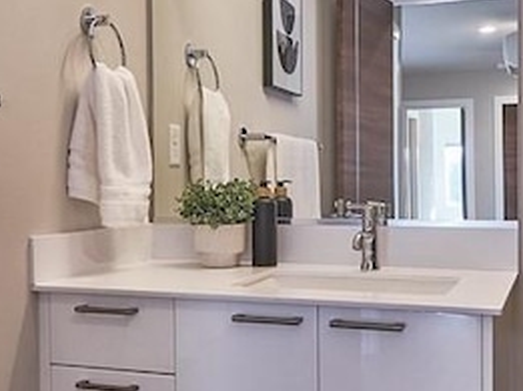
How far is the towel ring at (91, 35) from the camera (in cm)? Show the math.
Opposite edges: (98, 10), (120, 66)
True size ≈ 15.1 cm
Size in the image = √((120 - 98)² + (66 - 10)²) = 60 px
Focal length ≈ 860 px
Depth = focal length · true size / size in the image = 860 · 15.1 / 60 = 216.4 cm
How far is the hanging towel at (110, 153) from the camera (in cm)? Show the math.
Opposite edges: (106, 63), (105, 226)
True size ≈ 39.0 cm
Size in the image = √((106 - 105)² + (226 - 63)²) = 163 px
Depth = focal length · true size / size in the image = 860 · 39.0 / 163 = 205.8 cm
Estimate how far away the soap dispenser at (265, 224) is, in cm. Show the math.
Opposite edges: (264, 190), (264, 268)
True size ≈ 20.4 cm
Size in the image = 268 - 190 = 78 px
Depth = focal length · true size / size in the image = 860 · 20.4 / 78 = 224.9 cm
